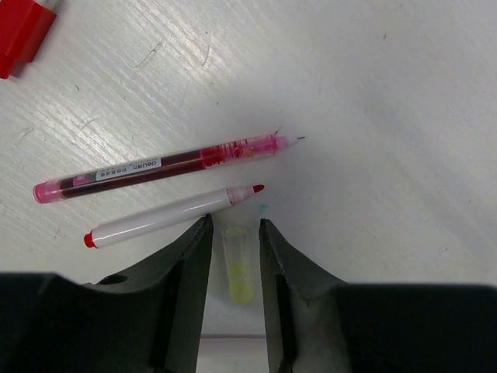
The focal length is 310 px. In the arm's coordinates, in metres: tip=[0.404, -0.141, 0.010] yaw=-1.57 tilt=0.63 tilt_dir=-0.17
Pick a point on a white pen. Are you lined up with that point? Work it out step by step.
White pen: pixel (133, 225)
Where the gripper would land if it went straight down: (234, 221)
Offset right in the picture: about -0.050 m
Offset up in the picture: about -0.002 m
Picture right, in the arm's axes = (cos(yaw), sin(yaw)) = (cos(-1.57), sin(-1.57)) = (0.001, -1.000)
Picture up, in the arm's axes = (-sin(yaw), cos(yaw)) = (1.000, 0.001)
Move = offset right * picture right + offset up * picture up = -0.050 * (0.001, -1.000) + (-0.002) * (1.000, 0.001) = (-0.002, 0.050) m
Target = tip + move = (0.404, -0.141) + (-0.002, 0.050) = (0.402, -0.091) m
Distance to move = sqrt((-0.002)^2 + 0.050^2) = 0.050 m
Lined up (within 0.02 m)? 0.050 >= 0.02, so no
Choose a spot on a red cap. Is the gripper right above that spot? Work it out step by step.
Red cap: pixel (26, 21)
Where the gripper would land if it went straight down: (234, 221)
Offset right in the picture: about -0.081 m
Offset up in the picture: about 0.086 m
Picture right, in the arm's axes = (cos(yaw), sin(yaw)) = (cos(-1.57), sin(-1.57)) = (0.001, -1.000)
Picture up, in the arm's axes = (-sin(yaw), cos(yaw)) = (1.000, 0.001)
Move = offset right * picture right + offset up * picture up = -0.081 * (0.001, -1.000) + 0.086 * (1.000, 0.001) = (0.086, 0.081) m
Target = tip + move = (0.404, -0.141) + (0.086, 0.081) = (0.490, -0.060) m
Distance to move = sqrt(0.086^2 + 0.081^2) = 0.118 m
Lined up (within 0.02 m)? 0.118 >= 0.02, so no
